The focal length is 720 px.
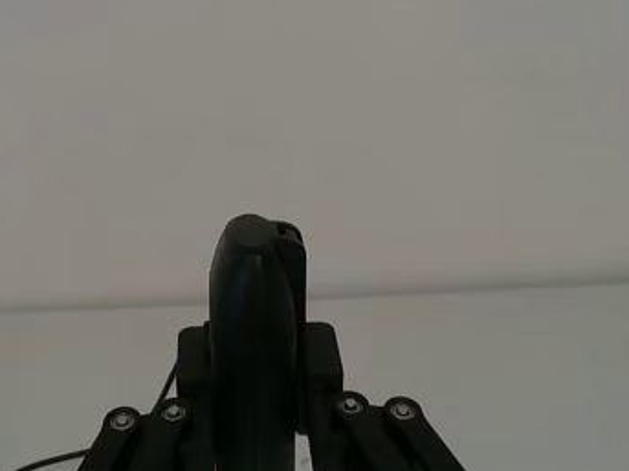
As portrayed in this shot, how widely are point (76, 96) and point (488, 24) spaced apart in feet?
1.029

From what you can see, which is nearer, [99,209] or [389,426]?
[389,426]

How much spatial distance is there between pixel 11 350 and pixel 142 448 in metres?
0.580

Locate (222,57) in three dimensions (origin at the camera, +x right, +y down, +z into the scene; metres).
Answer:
(-0.067, -0.129, 0.515)

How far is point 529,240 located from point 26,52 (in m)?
0.414

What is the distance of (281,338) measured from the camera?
0.501 ft

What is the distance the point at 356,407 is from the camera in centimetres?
15.3

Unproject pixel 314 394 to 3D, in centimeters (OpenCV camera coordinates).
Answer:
(0.0, 3.4, 15.8)

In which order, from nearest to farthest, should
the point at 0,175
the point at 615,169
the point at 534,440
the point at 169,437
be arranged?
the point at 169,437
the point at 534,440
the point at 615,169
the point at 0,175

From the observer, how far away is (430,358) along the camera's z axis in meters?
0.529

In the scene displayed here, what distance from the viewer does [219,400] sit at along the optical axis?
0.156 m

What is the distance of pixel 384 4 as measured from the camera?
0.474 m

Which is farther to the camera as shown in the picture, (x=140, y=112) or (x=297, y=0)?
(x=140, y=112)

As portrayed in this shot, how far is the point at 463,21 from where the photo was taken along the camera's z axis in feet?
1.554

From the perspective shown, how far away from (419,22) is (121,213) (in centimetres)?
30.4

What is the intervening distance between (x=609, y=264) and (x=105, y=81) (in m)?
0.404

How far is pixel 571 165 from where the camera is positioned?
52.5 cm

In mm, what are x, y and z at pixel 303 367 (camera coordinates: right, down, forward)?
(-3, 29, 161)

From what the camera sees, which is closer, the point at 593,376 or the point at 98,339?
the point at 593,376

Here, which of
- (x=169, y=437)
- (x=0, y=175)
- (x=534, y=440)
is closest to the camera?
(x=169, y=437)

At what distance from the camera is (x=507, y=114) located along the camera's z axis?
20.05 inches

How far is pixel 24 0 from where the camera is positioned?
20.23 inches

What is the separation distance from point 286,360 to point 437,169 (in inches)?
16.06
